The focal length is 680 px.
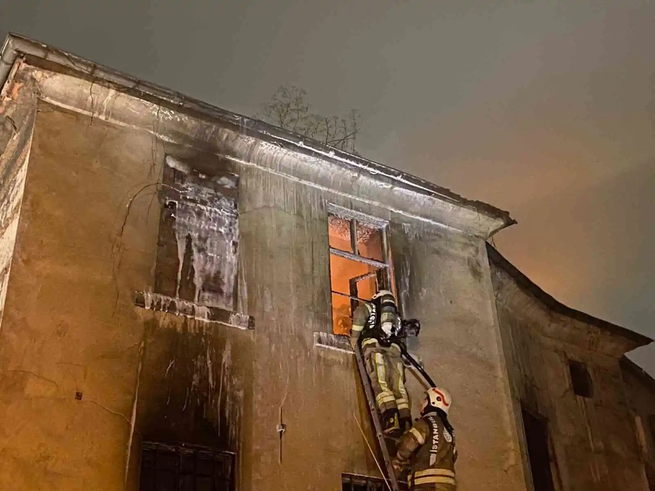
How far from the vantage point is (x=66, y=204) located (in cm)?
687

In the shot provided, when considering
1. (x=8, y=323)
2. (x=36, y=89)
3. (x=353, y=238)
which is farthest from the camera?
(x=353, y=238)

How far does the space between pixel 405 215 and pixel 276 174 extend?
214 centimetres

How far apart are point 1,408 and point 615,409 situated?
12.7 metres

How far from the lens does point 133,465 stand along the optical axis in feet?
19.9

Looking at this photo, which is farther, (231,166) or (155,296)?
(231,166)

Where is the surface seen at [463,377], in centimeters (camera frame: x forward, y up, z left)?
(894, -174, -180)

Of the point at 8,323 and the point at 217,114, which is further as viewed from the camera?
the point at 217,114

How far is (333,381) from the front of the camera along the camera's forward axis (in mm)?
7770

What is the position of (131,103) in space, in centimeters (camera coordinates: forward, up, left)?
(772, 162, 223)

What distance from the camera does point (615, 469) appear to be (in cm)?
1364

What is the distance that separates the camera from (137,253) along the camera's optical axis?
7074 millimetres

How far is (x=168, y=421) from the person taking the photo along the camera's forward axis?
6453 mm

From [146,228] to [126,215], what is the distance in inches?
9.6

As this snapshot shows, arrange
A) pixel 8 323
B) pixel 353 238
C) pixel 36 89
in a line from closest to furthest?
pixel 8 323, pixel 36 89, pixel 353 238

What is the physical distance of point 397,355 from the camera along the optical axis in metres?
8.13

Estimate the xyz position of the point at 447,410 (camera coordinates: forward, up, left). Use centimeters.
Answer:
(799, -195, -142)

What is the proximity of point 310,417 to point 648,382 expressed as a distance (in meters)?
13.5

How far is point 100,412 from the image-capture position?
20.1 feet

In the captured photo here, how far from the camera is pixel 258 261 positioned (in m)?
7.96

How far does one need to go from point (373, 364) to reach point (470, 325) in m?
2.19

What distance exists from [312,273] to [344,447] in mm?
2105
